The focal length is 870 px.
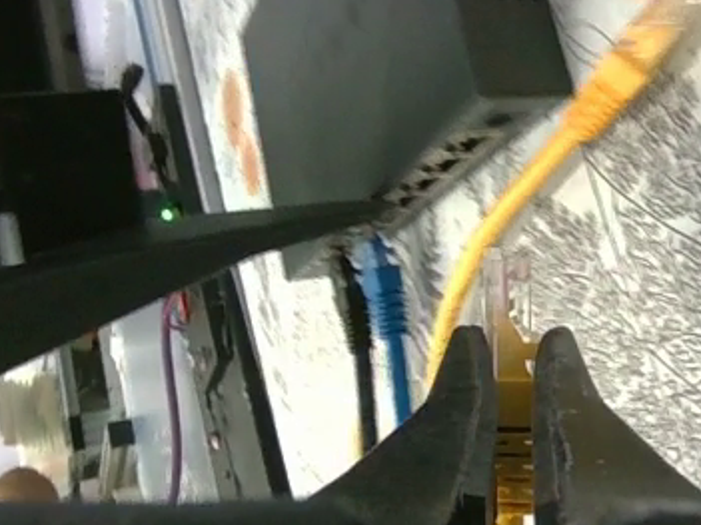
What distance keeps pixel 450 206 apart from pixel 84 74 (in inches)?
4.20

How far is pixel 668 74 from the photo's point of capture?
0.161 metres

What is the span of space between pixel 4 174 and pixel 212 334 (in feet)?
1.043

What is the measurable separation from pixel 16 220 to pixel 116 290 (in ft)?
0.112

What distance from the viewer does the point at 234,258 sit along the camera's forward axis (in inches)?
8.68

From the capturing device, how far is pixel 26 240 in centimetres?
22.6

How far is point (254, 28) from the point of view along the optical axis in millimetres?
326

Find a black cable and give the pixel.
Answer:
(354, 310)

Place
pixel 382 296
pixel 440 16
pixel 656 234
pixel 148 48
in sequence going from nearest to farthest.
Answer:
1. pixel 656 234
2. pixel 440 16
3. pixel 382 296
4. pixel 148 48

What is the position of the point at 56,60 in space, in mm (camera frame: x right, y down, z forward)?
(-75, -54, 246)

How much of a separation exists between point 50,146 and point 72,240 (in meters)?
0.024

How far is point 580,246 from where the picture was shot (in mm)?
195

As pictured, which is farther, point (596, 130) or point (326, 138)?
point (326, 138)

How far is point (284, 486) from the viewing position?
0.480 m

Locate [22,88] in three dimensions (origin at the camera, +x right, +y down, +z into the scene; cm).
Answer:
(-8.0, -4.4, 23.5)

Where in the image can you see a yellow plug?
(508, 298)

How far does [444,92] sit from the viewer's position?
0.640 feet

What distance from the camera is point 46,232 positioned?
0.231 m

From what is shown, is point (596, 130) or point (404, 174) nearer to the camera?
point (596, 130)

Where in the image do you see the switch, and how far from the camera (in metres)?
(370, 28), 0.229 metres
